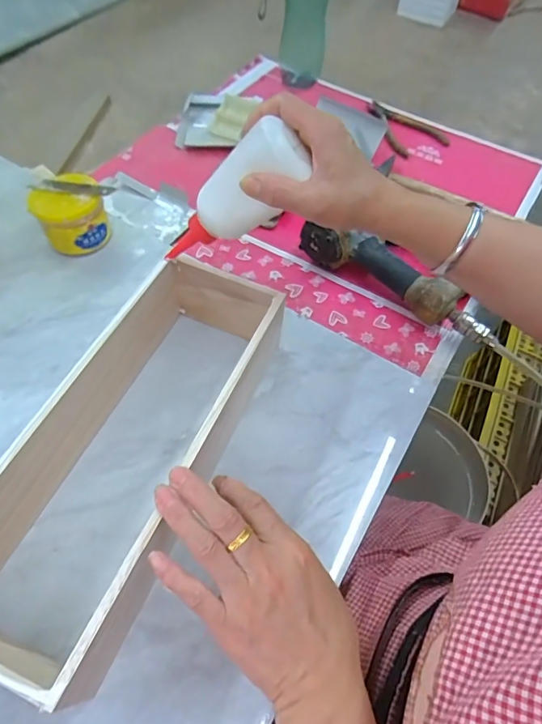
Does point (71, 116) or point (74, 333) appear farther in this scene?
point (71, 116)

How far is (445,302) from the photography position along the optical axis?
1.628 ft

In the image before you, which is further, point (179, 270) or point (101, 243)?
point (101, 243)

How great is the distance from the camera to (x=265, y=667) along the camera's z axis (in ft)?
0.91

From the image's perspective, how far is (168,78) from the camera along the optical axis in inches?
33.47

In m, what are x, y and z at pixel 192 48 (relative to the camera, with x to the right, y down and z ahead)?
(-0.156, -0.619, 0.889)

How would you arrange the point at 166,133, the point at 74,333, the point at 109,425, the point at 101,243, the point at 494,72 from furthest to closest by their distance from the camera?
the point at 494,72 > the point at 166,133 > the point at 101,243 > the point at 74,333 > the point at 109,425

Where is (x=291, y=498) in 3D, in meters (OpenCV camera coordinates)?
(0.019, 0.124, 0.409)

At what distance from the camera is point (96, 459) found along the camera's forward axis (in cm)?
42.0

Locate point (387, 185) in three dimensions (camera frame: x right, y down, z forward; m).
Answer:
(0.095, -0.143, 0.364)

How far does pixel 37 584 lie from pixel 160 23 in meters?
1.06

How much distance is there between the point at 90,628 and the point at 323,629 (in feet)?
0.47

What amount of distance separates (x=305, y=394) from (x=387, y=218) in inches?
7.59

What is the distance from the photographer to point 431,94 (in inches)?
34.11

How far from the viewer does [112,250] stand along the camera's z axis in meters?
0.56

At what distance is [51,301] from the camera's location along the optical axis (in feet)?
1.67

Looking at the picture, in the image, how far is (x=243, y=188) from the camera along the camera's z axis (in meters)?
0.36

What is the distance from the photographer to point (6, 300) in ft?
1.67

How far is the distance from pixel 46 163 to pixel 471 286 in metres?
0.66

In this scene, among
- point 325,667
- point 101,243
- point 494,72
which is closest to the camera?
point 325,667

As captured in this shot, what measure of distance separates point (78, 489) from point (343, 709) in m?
0.27

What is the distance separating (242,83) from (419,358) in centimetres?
66.2
